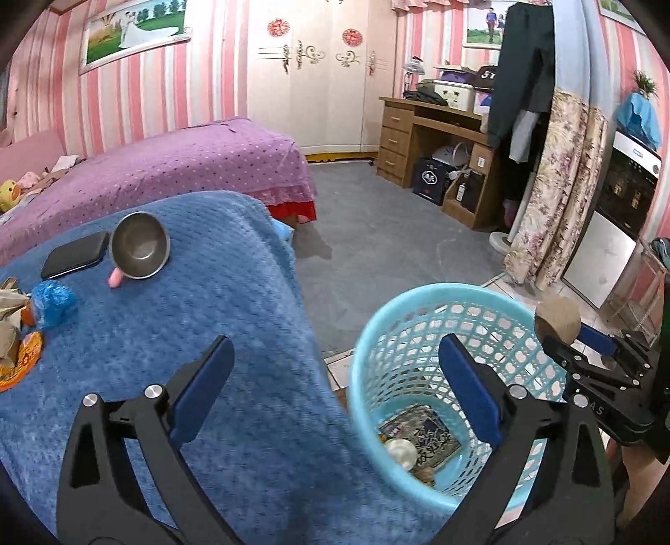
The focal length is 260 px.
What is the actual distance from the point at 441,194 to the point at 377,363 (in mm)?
1763

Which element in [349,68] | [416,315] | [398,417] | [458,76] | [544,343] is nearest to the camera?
[544,343]

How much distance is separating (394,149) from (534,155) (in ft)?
3.922

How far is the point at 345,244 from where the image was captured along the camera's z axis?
1271 mm

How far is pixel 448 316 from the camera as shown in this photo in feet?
0.944

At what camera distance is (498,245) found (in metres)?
1.307

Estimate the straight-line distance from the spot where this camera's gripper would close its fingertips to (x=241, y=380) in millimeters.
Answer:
96

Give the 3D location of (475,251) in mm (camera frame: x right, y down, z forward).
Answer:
(785, -85, 1299)

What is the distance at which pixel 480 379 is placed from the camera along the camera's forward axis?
72 millimetres

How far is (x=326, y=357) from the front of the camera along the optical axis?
0.757 metres

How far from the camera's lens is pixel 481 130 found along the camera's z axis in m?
1.125

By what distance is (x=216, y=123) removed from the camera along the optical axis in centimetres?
185.8

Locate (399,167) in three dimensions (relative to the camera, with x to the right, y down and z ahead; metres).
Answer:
(0.532, -0.810, 1.969)

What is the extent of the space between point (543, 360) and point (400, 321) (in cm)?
19.0

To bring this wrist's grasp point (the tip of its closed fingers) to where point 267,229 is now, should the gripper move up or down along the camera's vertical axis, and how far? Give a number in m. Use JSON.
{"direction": "up", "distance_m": 0.101}

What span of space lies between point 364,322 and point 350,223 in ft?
2.356

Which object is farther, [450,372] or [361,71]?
[361,71]

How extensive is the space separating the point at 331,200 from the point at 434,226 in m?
0.696

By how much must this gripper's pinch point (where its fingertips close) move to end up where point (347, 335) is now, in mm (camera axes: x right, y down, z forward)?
(43, 190, 701)

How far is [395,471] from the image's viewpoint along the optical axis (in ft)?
0.396

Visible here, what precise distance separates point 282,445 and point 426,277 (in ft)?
3.452

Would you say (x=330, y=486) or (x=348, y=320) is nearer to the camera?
(x=330, y=486)

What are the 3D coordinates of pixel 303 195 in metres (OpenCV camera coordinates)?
(-0.131, -0.300, 1.066)

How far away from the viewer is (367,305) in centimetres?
94.5

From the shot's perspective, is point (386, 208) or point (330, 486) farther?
point (386, 208)

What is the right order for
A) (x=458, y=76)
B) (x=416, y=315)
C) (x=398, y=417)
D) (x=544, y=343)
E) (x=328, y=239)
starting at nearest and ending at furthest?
(x=544, y=343) → (x=416, y=315) → (x=398, y=417) → (x=328, y=239) → (x=458, y=76)

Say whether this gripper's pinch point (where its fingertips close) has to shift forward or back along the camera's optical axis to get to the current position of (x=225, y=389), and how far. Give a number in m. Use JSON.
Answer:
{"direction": "forward", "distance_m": 0.033}
